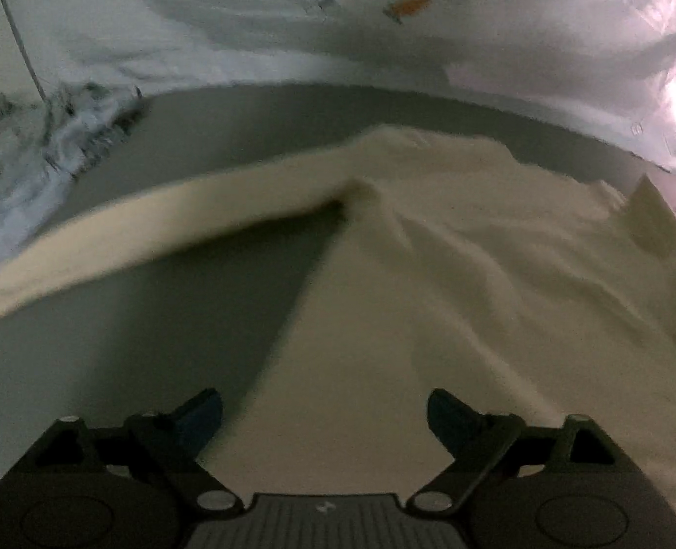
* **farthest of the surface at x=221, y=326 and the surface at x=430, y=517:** The surface at x=221, y=326.
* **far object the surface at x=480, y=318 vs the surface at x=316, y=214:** The surface at x=316, y=214.
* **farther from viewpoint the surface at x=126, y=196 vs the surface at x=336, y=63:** The surface at x=336, y=63.
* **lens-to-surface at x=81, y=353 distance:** 21 cm.
